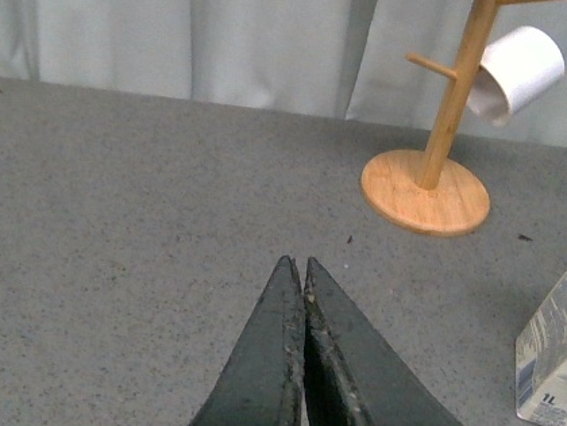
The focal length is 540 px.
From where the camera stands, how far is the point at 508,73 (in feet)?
1.549

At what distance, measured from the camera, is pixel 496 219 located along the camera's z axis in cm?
55.9

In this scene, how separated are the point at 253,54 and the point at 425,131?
23.4 cm

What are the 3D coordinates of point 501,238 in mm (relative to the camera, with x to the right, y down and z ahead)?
(208, 24, 537)

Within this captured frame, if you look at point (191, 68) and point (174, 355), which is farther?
point (191, 68)

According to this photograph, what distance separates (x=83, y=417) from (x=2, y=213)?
0.750ft

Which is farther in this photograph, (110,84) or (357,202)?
(110,84)

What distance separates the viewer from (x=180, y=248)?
0.472 metres

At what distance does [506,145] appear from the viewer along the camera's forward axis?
67.6 centimetres

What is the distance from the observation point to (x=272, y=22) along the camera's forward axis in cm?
60.9

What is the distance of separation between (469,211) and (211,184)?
0.842 ft

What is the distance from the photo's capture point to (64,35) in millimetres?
634

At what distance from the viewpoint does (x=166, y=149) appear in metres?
0.585

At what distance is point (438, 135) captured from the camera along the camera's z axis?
20.52 inches

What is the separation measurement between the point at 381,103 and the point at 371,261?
24.6cm

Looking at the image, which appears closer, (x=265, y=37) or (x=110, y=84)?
(x=265, y=37)

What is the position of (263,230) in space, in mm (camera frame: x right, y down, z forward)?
(-19, 16, 504)

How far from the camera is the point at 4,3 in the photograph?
2.018ft

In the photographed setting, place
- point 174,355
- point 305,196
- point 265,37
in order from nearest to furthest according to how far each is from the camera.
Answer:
point 174,355 → point 305,196 → point 265,37

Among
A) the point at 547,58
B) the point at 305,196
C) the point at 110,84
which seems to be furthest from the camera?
the point at 110,84

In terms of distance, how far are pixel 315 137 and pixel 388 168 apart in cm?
10.1

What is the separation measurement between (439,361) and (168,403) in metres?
0.202

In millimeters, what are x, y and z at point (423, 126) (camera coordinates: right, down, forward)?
(173, -109, 684)
